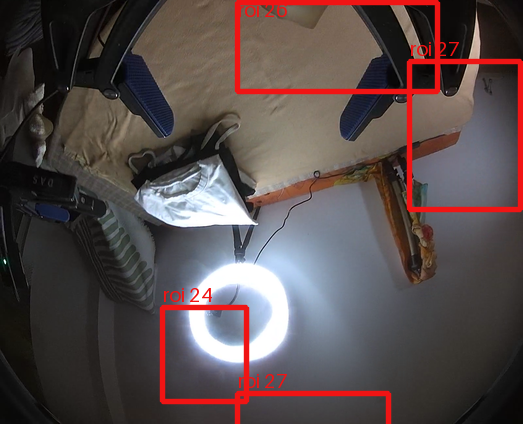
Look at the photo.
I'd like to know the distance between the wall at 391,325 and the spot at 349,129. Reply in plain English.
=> Estimated: 489 mm.
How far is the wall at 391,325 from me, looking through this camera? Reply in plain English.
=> Around 328 mm.
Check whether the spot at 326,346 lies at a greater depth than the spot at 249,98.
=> yes
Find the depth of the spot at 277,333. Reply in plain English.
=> I'd estimate 384 mm.
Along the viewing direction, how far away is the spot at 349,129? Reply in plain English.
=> Roughly 97 mm.
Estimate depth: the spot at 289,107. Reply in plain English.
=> Close to 331 mm.
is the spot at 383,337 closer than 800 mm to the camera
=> yes
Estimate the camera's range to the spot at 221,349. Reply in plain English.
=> The depth is 372 mm.
